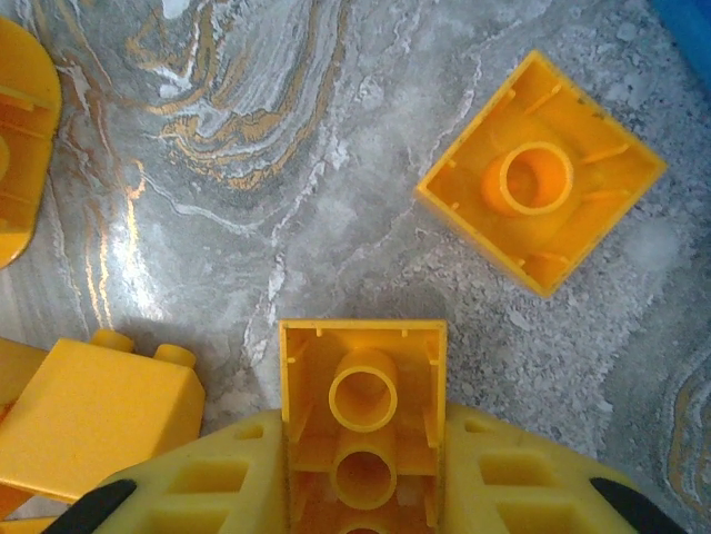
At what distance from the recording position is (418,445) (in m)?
0.088

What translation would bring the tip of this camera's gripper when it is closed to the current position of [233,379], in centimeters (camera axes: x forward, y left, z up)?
(1.5, 3.2, 0.7)

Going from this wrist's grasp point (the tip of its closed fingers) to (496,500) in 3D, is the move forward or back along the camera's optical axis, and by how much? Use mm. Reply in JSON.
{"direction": "back", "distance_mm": 34}

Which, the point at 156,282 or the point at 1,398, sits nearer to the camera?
the point at 1,398

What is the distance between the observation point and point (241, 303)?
106 millimetres

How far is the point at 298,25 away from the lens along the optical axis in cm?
9.9

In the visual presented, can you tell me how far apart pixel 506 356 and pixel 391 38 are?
7.8cm

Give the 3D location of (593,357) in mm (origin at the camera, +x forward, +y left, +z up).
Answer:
(102, -56, -21)

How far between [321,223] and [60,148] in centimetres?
6.7

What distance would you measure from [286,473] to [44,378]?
0.178ft

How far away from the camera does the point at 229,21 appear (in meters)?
0.099

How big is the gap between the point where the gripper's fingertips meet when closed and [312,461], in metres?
0.013

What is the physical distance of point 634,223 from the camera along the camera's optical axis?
0.099 metres

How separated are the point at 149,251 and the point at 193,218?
14 mm

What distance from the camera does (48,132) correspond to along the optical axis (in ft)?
0.336

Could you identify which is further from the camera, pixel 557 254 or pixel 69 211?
pixel 69 211

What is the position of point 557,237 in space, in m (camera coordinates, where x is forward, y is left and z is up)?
(0.087, -0.040, 0.006)

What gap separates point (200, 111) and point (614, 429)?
0.125 metres

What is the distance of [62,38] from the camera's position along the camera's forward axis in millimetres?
102

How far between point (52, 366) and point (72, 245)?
31mm

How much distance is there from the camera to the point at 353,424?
81 millimetres

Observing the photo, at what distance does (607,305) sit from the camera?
0.331ft

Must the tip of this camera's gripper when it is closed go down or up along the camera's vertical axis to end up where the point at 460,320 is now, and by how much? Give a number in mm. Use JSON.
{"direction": "up", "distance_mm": 23}

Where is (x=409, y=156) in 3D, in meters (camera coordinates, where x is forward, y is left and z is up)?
(0.100, -0.012, 0.026)
